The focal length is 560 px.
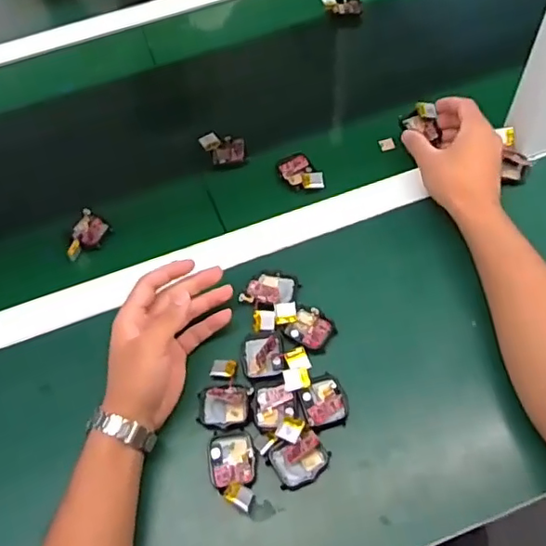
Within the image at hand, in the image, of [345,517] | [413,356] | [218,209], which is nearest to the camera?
[345,517]

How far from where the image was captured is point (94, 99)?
77.6cm

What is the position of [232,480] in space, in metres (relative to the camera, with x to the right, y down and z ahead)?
(-0.033, 0.167, 0.453)

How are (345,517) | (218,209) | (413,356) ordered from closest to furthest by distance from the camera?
1. (345,517)
2. (413,356)
3. (218,209)

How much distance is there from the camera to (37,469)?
1.563 feet

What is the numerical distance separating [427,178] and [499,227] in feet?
0.291

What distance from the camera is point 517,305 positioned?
47.4cm

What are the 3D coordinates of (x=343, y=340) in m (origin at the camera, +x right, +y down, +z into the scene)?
(0.064, 0.061, 0.511)

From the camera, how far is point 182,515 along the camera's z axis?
17.40 inches

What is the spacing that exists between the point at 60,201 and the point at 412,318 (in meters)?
0.490

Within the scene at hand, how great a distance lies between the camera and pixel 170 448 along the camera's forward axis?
46.7 cm

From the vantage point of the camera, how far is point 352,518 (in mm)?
441

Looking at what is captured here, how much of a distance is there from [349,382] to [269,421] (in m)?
0.077

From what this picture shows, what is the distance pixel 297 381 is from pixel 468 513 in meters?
0.167

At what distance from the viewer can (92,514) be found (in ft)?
1.311

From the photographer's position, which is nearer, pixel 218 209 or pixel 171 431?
pixel 171 431

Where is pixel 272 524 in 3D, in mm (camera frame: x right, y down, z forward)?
(0, 197, 441)

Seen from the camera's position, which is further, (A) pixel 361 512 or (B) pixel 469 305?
(B) pixel 469 305

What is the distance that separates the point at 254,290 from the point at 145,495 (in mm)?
201

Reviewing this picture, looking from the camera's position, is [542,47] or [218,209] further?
[218,209]

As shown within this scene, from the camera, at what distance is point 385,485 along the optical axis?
1.478 feet

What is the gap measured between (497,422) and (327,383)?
0.470ft

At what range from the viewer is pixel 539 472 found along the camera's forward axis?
43.9 cm
